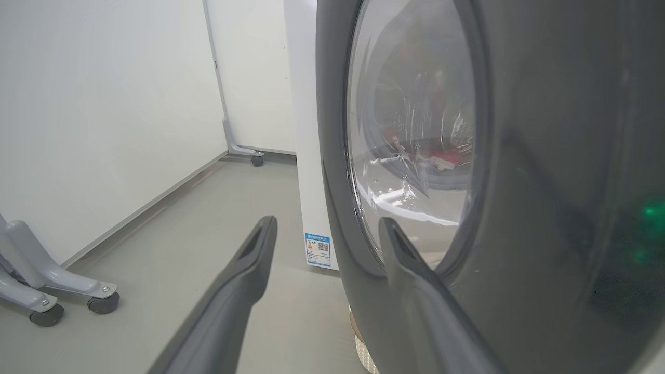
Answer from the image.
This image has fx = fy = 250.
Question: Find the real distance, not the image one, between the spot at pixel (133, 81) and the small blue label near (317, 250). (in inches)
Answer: roughly 31.4 in

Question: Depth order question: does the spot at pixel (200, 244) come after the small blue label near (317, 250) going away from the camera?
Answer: yes

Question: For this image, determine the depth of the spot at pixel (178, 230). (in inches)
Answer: roughly 34.2 in

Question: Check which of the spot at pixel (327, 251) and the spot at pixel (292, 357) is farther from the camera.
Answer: the spot at pixel (327, 251)

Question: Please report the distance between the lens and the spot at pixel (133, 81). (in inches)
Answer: roughly 30.6 in

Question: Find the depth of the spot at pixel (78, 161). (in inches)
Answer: roughly 26.1 in

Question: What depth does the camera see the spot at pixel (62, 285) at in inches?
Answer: roughly 23.4 in

